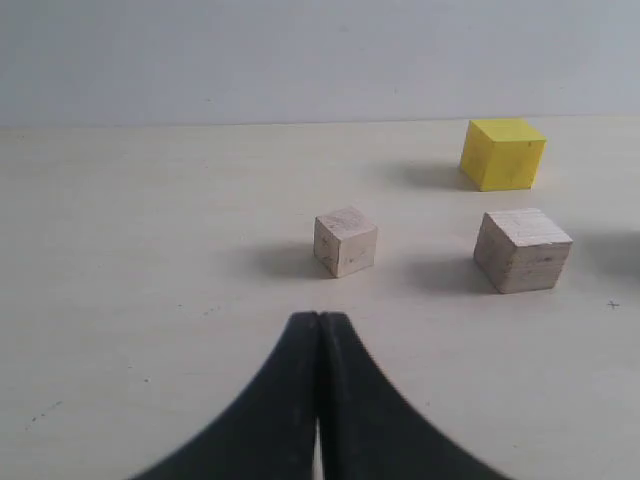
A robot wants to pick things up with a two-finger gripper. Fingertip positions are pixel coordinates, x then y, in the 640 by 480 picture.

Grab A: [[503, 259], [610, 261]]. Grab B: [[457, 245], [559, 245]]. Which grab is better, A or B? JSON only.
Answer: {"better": "B", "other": "finger_hits_object"}

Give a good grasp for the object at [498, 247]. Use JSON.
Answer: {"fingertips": [[475, 229], [561, 283]]}

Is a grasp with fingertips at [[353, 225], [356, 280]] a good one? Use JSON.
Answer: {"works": true}

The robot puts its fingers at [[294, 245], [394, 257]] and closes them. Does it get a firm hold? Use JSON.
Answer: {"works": true}

